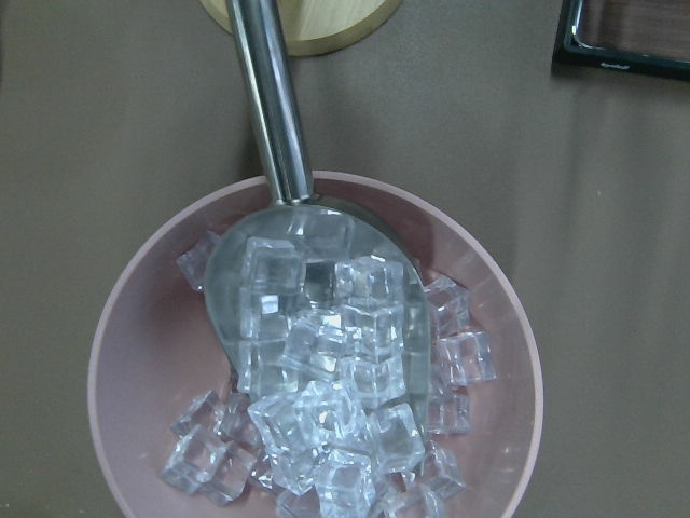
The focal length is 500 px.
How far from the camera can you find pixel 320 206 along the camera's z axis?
0.214 metres

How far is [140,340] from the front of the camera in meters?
0.249

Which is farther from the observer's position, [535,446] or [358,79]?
[358,79]

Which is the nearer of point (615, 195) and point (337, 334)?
point (337, 334)

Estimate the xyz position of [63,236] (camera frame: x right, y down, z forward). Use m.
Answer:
(-0.184, -0.013, 0.324)

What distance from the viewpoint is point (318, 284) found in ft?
0.757

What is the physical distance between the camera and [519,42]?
0.993ft

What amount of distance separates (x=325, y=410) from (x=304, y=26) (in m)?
0.223

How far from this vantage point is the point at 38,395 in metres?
0.328

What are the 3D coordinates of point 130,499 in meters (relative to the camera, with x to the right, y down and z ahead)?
(-0.099, 0.111, 0.228)

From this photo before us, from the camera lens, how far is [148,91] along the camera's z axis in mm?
318

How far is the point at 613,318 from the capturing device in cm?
30.3

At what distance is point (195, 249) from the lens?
24.9cm

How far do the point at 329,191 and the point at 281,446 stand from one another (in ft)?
0.390

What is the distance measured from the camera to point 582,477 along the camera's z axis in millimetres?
307

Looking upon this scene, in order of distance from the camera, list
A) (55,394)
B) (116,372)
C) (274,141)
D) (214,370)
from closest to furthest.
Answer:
(274,141)
(116,372)
(214,370)
(55,394)

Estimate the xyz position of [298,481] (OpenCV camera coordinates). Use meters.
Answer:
(-0.022, 0.104, 0.230)

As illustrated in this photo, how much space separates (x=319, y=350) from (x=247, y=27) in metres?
0.133

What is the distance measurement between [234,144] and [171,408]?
16.2cm

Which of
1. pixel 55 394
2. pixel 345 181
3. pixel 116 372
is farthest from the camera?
pixel 55 394

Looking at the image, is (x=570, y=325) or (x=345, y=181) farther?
(x=570, y=325)

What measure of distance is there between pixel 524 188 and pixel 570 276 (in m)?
0.061

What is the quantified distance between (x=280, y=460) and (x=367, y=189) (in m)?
0.131
